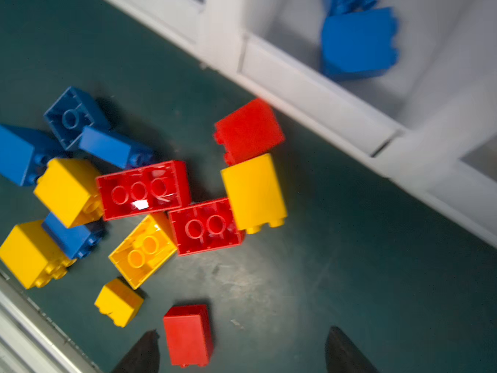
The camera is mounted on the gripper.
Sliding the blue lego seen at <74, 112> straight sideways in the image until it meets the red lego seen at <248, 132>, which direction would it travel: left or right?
Right
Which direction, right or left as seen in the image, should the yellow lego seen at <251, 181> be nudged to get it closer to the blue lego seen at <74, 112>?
Left
